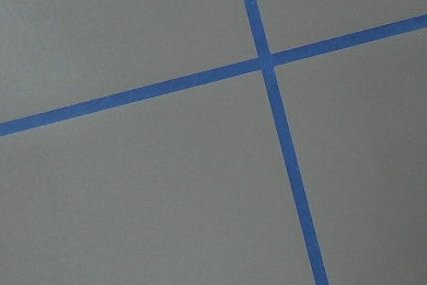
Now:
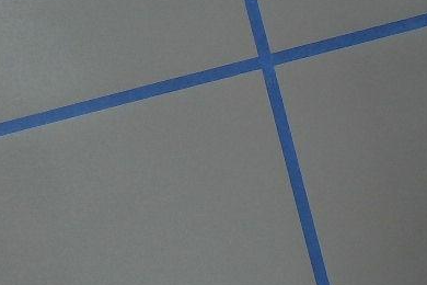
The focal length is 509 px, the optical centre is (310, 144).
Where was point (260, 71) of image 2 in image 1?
[259, 72]
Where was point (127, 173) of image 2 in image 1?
[127, 174]
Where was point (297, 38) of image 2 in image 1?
[296, 39]
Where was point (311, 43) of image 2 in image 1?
[311, 44]
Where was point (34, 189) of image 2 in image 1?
[34, 189]
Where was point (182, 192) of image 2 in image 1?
[182, 193]
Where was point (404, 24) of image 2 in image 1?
[404, 25]
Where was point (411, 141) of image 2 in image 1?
[410, 142]
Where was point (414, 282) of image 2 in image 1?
[413, 283]
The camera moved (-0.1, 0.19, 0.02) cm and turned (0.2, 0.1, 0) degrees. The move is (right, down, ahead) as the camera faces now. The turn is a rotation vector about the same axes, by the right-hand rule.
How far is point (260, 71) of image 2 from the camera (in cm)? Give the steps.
In image 1: (259, 72)
Lens distortion: small
Without the rotation = (259, 72) rotated by (-0.2, -0.1, 0) degrees = (258, 74)
Parallax in y = 74 − 71 = 3 px, too small to triangulate
Depth by eye ≈ 40.6 cm
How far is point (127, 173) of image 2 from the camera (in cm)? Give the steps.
In image 1: (127, 174)
Lens distortion: small
Without the rotation = (127, 174) rotated by (-0.2, -0.1, 0) degrees = (126, 176)
Parallax in y = 176 − 173 = 3 px, too small to triangulate
Depth by eye ≈ 40.6 cm
